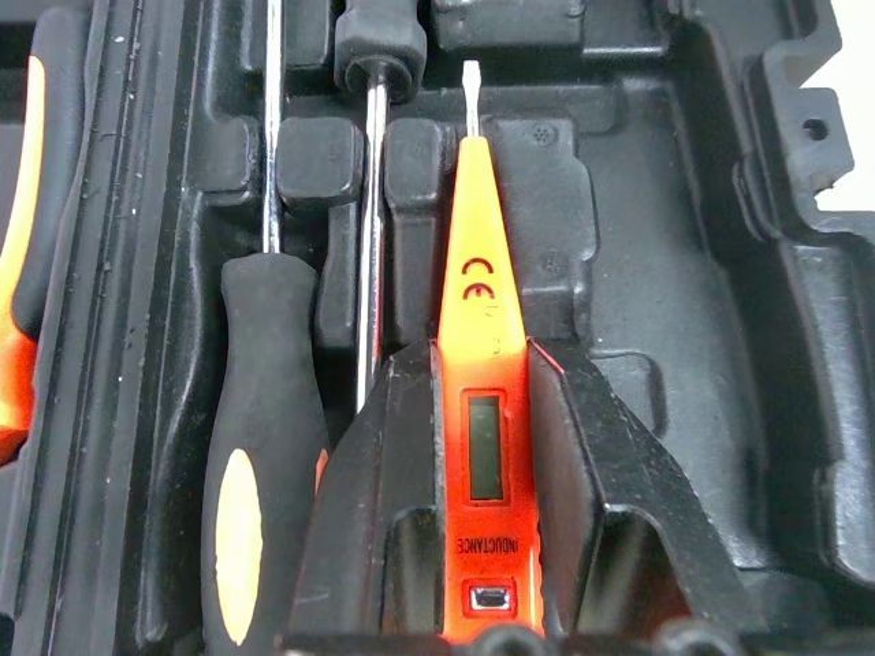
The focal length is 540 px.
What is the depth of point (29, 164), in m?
0.113
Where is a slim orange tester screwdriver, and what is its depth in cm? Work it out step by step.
Position in the image: (494, 540)
Edges: (438, 352), (525, 350)
Apparent size = sqrt((525 - 438)^2 + (352 - 350)^2) = 87 px
Actual size: about 1.5 cm
Distance from the camera = focal length * actual size / apparent size = 540 * 1.5 / 87 = 9.3 cm
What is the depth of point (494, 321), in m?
0.094
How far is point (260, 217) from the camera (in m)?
0.119
